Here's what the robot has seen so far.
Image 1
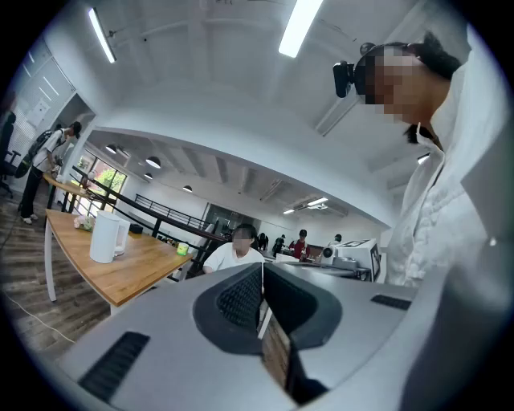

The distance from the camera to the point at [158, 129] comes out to 156 centimeters.
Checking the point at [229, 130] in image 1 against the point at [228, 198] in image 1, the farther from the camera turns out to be the point at [228, 198] in image 1.
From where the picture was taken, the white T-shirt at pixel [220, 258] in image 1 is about 101 centimeters away.
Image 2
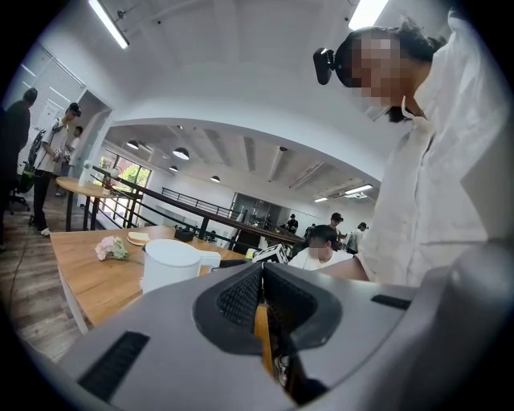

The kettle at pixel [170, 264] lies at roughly 19 centimeters from the camera.
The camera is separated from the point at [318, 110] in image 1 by 182 centimeters.
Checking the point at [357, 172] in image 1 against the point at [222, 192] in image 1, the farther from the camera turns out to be the point at [222, 192] in image 1.
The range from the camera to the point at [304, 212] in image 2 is 570 centimeters.
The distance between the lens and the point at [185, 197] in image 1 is 589 centimeters.
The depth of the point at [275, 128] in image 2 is 142 centimeters.
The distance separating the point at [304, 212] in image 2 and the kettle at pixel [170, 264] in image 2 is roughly 602 centimeters.
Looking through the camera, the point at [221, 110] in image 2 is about 144 centimeters away.
